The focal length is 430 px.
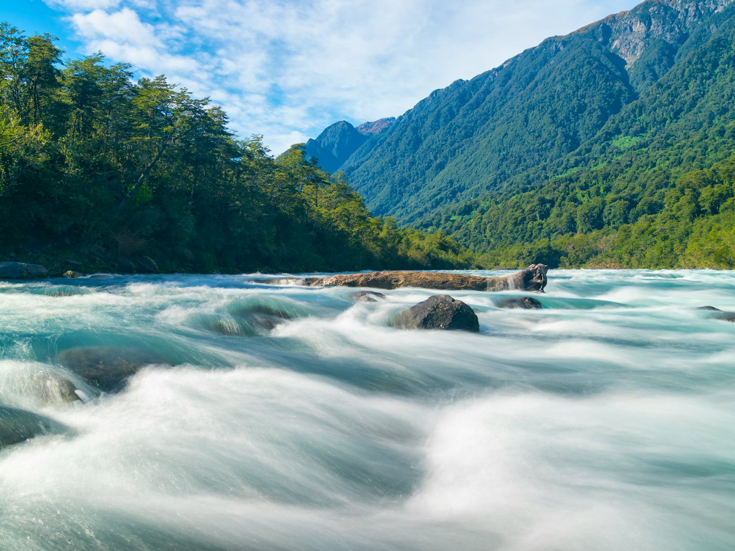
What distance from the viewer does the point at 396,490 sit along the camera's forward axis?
13.1 feet

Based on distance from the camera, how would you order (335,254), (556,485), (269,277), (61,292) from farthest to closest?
(335,254)
(269,277)
(61,292)
(556,485)

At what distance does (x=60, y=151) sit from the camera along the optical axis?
24.9m

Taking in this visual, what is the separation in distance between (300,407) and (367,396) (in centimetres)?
125

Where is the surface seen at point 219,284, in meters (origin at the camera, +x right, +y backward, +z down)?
(-7.58, -22.13, 0.43)

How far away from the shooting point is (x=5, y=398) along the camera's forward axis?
5.11 metres

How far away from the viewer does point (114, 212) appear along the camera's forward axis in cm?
2810

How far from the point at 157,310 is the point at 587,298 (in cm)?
1706

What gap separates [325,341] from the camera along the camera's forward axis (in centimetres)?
953

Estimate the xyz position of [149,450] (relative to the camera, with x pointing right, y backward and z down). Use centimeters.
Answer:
(-201, -402, 161)

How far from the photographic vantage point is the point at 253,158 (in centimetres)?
4923

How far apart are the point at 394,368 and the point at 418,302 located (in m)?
6.48

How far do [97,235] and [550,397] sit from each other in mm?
28048

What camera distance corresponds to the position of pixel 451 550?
3.04m

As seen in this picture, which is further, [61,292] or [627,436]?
[61,292]

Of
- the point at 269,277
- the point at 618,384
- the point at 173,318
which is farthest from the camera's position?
the point at 269,277

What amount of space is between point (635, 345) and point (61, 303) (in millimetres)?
14514

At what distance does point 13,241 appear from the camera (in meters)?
22.1

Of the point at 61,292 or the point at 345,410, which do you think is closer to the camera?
the point at 345,410

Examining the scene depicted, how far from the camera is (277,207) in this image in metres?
48.4

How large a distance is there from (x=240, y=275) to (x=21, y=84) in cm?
1927

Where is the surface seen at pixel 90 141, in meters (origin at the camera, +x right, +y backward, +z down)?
(-19.37, -30.12, -9.43)
